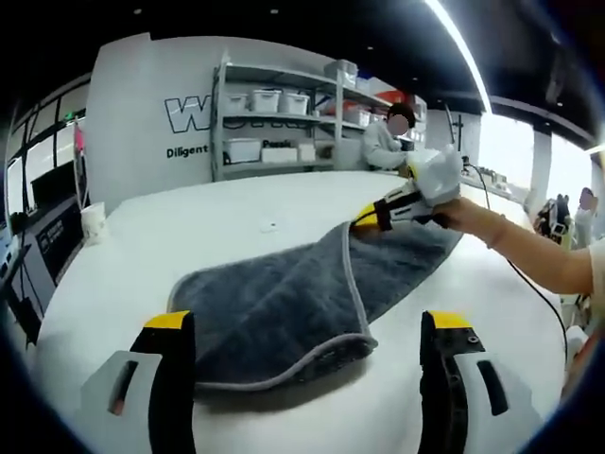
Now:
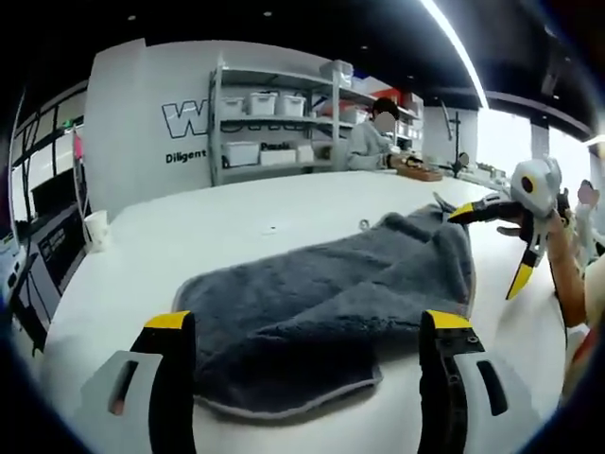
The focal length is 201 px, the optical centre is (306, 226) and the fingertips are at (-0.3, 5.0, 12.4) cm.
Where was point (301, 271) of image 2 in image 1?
[300, 270]
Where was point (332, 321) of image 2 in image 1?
[328, 319]
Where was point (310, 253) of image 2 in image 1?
[309, 252]
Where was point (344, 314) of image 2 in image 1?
[341, 313]
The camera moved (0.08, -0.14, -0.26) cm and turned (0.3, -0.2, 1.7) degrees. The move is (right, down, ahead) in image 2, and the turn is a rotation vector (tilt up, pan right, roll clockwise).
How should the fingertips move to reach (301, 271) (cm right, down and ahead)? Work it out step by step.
Match in image 1: (300, 270)
Lens distortion: small
Without the rotation = (300, 270) rotated by (-0.3, 0.2, -1.7) degrees = (302, 271)
Parallax in x = 302 − 301 = 1 px, too small to triangulate
Depth by eye ≈ 26.0 cm
Right of the camera ≈ -0.7 cm
Down from the camera ≈ 6.0 cm
From the fingertips = (right, down, depth) − fingertips = (-0.7, 6.0, 26.0) − (-0.3, 5.0, 12.4) = (-0.4, 1.0, 13.6) cm
Between the fingers? no
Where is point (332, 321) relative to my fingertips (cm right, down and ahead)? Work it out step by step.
Match in image 1: (328, 319)
Lens distortion: small
Without the rotation = (328, 319) rotated by (-0.3, 0.2, -1.7) degrees = (332, 320)
Parallax in y = 320 − 321 = -1 px, too small to triangulate
Depth by eye ≈ 13.2 cm
Right of the camera ≈ 1.9 cm
Down from the camera ≈ 6.8 cm
From the fingertips = (right, down, depth) − fingertips = (1.9, 6.8, 13.2) − (-0.3, 5.0, 12.4) = (2.2, 1.8, 0.8) cm
Between the fingers? maybe
